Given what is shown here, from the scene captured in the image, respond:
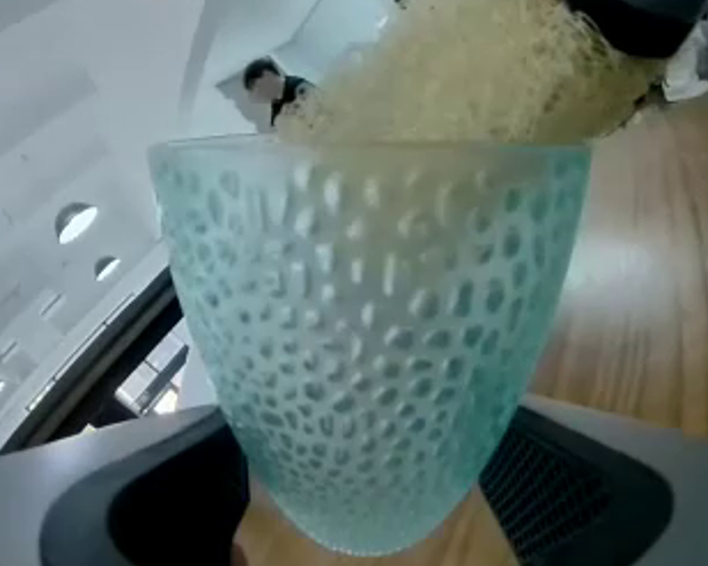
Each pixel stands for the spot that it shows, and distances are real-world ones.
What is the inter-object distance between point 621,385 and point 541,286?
0.240 m

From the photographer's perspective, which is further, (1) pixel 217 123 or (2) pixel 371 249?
(1) pixel 217 123

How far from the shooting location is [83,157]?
3.467 meters

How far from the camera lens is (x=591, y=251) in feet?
1.031

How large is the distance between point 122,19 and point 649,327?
339.6 cm

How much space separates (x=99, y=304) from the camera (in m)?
4.723

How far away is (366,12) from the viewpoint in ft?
10.670

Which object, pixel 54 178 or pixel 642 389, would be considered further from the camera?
pixel 54 178

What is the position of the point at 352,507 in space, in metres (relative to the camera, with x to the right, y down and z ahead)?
(0.000, 0.053, 0.077)

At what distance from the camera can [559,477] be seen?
0.056 meters

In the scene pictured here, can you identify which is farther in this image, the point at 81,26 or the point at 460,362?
the point at 81,26

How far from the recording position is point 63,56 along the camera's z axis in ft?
7.396

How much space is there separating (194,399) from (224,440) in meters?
1.866

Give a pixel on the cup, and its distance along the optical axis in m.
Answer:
[375,348], 0.051 m

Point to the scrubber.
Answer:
(467, 44)

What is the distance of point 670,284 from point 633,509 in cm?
28.6

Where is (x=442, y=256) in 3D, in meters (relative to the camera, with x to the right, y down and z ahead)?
(0.011, -0.003, 0.043)

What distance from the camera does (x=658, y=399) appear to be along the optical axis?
184mm

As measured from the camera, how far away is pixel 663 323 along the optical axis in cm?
21.3
